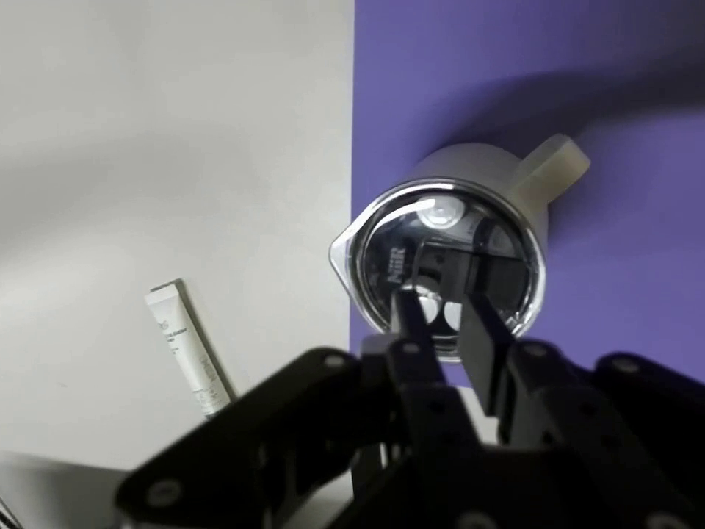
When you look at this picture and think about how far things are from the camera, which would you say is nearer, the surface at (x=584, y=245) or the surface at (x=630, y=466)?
The surface at (x=630, y=466)
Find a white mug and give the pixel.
(x=474, y=163)
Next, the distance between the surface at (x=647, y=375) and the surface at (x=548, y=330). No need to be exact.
0.22 m
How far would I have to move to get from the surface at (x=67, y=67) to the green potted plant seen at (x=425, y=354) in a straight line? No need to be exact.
Not found
